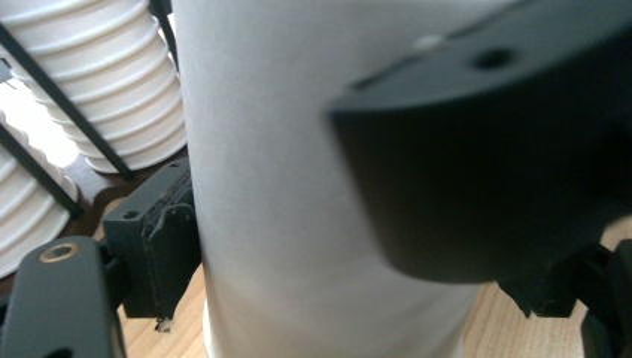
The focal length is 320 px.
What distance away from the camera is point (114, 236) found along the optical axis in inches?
2.66

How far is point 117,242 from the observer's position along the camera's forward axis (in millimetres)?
68

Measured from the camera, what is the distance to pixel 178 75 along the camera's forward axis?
0.735ft

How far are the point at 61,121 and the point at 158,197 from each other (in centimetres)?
17.1

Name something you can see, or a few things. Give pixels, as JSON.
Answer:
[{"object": "cup wall", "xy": [298, 209]}]

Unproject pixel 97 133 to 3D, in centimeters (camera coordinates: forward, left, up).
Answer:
(19.3, 13.1, 2.7)

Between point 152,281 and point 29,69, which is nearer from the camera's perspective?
point 152,281

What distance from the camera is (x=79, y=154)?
0.823 feet

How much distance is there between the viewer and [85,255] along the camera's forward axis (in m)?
0.065

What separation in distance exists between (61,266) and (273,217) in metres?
0.044

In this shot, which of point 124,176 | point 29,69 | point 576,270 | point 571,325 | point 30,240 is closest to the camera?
point 576,270

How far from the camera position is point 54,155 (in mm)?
266

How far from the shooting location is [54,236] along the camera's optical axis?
0.188 meters

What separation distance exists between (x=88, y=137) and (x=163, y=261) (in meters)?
0.160

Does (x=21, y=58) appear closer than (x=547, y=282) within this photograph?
No

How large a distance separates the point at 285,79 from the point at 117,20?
178 mm

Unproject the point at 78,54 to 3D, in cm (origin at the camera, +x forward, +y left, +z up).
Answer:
(16.8, 12.4, 6.5)

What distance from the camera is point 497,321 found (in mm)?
141
